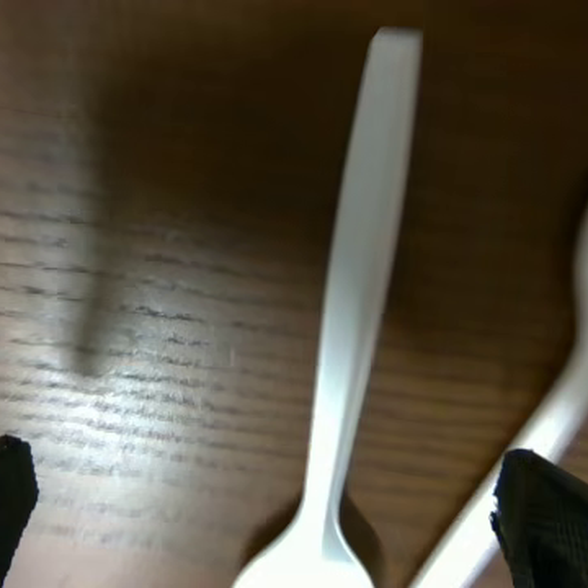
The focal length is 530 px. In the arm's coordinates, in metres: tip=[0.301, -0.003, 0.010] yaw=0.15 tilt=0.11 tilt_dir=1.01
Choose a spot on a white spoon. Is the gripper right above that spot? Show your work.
White spoon: pixel (356, 280)
Spot straight below the gripper: (253, 413)
Offset right in the picture ≈ 0.021 m
Offset up in the picture ≈ 0.031 m
Picture right, in the arm's axes = (cos(yaw), sin(yaw)) = (cos(0.15), sin(0.15)) = (0.989, 0.149)
Picture up, in the arm's axes = (-sin(yaw), cos(yaw)) = (-0.149, 0.989)
Move = offset right × picture right + offset up × picture up = 0.021 × (0.989, 0.149) + 0.031 × (-0.149, 0.989) = (0.016, 0.034) m
Target = tip + move = (0.301, -0.003) + (0.016, 0.034) = (0.317, 0.031) m
Length of the move = √(0.016² + 0.034²) = 0.038 m
Lined up (within 0.02 m)? 0.038 ≥ 0.02, so no
